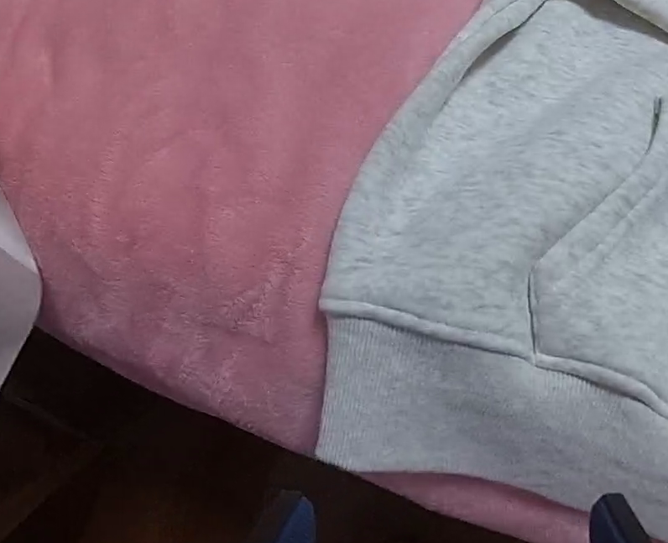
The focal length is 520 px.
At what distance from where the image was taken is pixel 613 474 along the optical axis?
200 millimetres

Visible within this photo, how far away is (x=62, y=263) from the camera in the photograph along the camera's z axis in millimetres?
272

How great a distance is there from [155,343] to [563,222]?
0.218 m

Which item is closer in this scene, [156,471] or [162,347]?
[162,347]

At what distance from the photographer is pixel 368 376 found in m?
0.220

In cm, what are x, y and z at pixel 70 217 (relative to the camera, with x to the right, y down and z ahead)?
(-15.1, -3.6, 26.7)

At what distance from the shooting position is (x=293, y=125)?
26.5 cm

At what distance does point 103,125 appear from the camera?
276mm

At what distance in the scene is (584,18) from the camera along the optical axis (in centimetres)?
29.3

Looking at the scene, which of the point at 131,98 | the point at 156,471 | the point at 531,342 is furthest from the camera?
the point at 156,471

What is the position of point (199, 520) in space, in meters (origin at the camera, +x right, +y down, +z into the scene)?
(-0.242, 0.392, 0.770)

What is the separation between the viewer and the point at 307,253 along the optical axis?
246mm

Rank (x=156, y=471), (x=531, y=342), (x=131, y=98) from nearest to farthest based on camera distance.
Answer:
(x=531, y=342) < (x=131, y=98) < (x=156, y=471)

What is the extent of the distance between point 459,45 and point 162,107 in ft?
0.540

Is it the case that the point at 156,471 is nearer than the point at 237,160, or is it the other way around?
the point at 237,160

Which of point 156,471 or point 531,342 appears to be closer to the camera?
point 531,342

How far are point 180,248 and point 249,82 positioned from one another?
0.098m

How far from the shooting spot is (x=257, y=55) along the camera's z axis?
28.1 centimetres

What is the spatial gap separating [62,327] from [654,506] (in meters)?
0.353

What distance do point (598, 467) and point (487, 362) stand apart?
76mm

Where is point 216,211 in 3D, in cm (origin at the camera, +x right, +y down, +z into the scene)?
(-6.0, -3.2, 25.8)

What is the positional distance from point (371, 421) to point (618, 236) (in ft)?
0.467

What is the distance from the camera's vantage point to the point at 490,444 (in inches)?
8.40
